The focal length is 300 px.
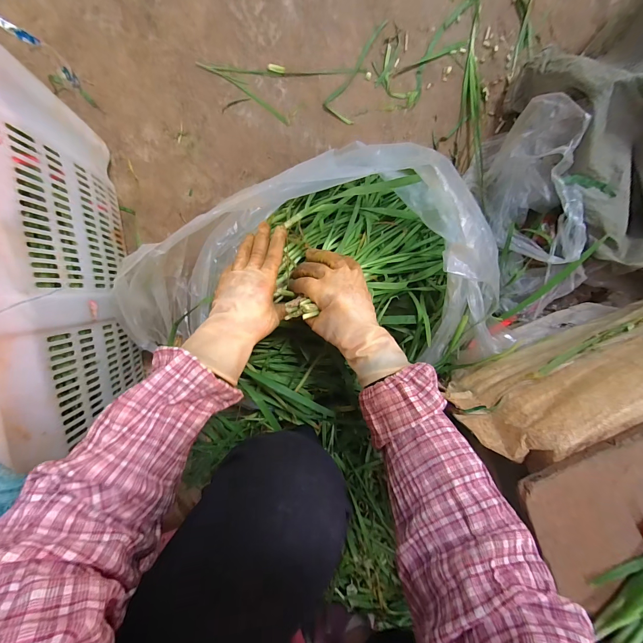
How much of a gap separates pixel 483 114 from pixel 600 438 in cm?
61.5

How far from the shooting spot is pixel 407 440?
31.1 centimetres

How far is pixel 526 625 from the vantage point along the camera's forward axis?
199 millimetres

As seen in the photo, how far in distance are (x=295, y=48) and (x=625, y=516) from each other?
2.687 feet

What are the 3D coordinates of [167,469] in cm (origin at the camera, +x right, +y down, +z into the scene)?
(-13.9, 13.4, 27.5)

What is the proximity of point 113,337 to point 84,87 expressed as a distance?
0.445m

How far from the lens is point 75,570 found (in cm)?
20.4

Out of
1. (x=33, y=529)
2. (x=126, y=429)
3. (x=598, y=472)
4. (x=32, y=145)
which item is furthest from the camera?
(x=32, y=145)

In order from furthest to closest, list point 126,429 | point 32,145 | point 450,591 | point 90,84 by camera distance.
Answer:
1. point 90,84
2. point 32,145
3. point 126,429
4. point 450,591

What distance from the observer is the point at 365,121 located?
0.584m

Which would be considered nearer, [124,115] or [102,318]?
[102,318]

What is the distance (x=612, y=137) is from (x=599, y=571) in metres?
0.579

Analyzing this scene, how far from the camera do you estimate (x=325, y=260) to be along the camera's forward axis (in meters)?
0.401

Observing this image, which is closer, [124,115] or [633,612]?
[633,612]

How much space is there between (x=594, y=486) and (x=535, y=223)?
46.1cm

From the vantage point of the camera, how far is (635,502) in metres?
0.296

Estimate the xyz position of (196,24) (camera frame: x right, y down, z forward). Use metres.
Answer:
(-0.222, -0.524, 0.536)

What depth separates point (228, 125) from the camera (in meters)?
0.560

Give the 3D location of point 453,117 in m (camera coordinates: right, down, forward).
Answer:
(0.261, -0.404, 0.601)

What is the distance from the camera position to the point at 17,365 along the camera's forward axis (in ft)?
0.963

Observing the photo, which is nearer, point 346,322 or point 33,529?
point 33,529

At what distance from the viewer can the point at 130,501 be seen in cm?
24.1

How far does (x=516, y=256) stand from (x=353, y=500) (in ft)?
1.784
